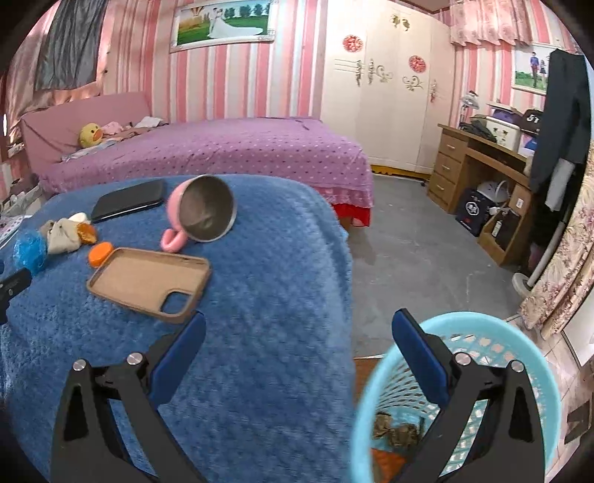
**Question:** How far does the camera sit from the wooden desk at [479, 178]?
**Answer:** ~1.44 metres

**Question:** Depth of the orange cap at [100, 254] from the viewer?
**Answer:** ~0.21 metres

**Question:** How far off is pixel [362, 334] from pixel [327, 315]?
**Answer:** ~0.62 metres

**Question:** Let me know the depth of pixel [332, 339].
**Answer:** ~0.18 metres

**Question:** which one closer to camera, pixel [362, 334] or pixel [191, 192]?
**Answer:** pixel [191, 192]

**Question:** Depth comparison between pixel [327, 315] and pixel [374, 395]: which is farther?
**Answer:** pixel [327, 315]

**Question:** From the camera, how far is pixel [213, 180]?
**Answer:** ~0.25 metres

**Question:** Judging from the image, how far is the orange cap at [100, 254] from the wooden desk at [479, 178]?
**Answer:** ~2.26 metres

